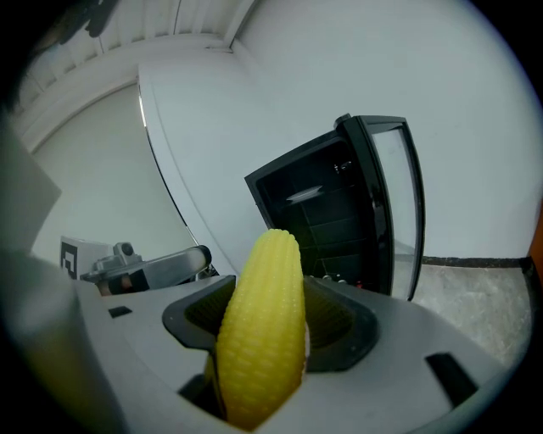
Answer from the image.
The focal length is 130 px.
Question: Along the viewing direction, how far away is pixel 265,142?
Answer: 97.1cm

Question: i need the depth for pixel 282,224
Answer: 53.4cm

Question: How far away from the viewer does pixel 361,120 sit?
Answer: 20.3cm

Question: How far does pixel 293,100 lie from the point of view of this shot?
Answer: 84.1cm

